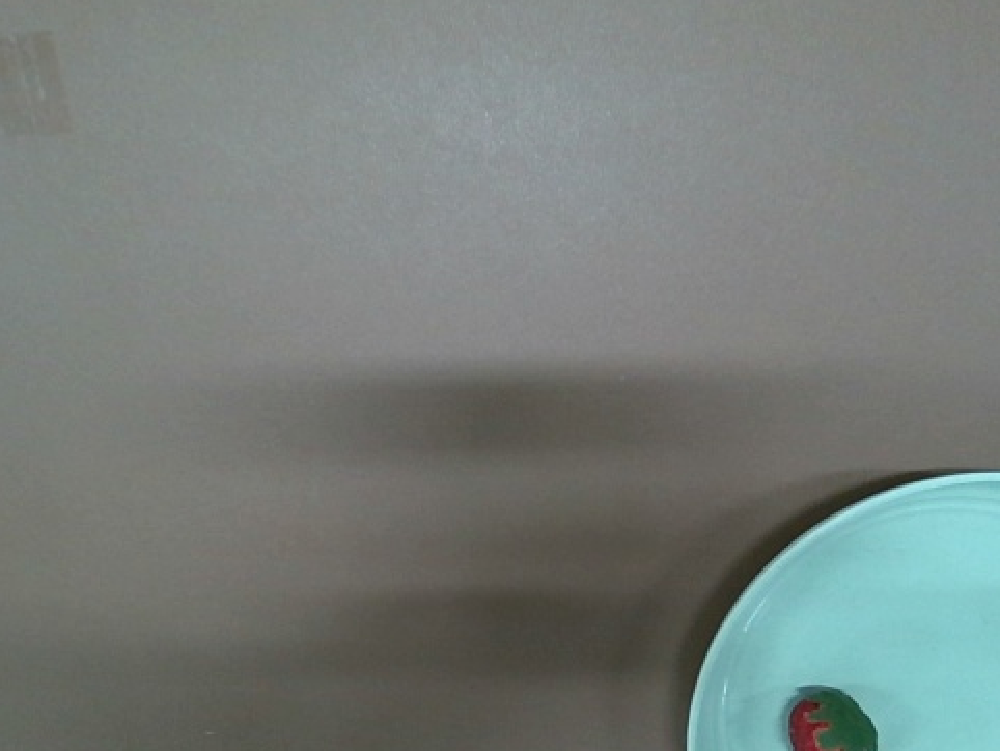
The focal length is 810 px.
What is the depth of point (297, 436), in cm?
28.8
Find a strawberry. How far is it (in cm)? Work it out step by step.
Pixel: (835, 737)
Edges: (789, 731), (876, 731)
Apparent size = 876 - 789 = 87 px
True size ≈ 3.1 cm
Distance from the camera = focal length · true size / apparent size = 810 · 3.1 / 87 = 28.9 cm
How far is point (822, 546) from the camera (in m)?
0.293
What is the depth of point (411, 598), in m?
0.304
